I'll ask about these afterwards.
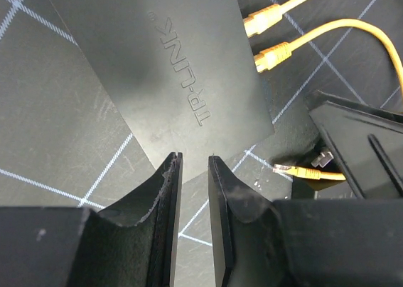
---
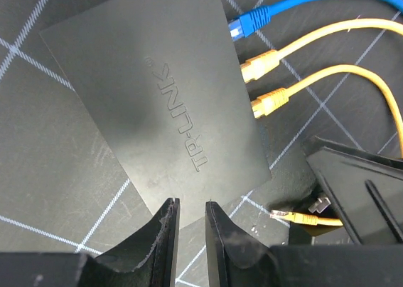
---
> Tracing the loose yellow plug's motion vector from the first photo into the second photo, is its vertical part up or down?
down
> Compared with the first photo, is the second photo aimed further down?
no
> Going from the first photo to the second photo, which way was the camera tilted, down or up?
up
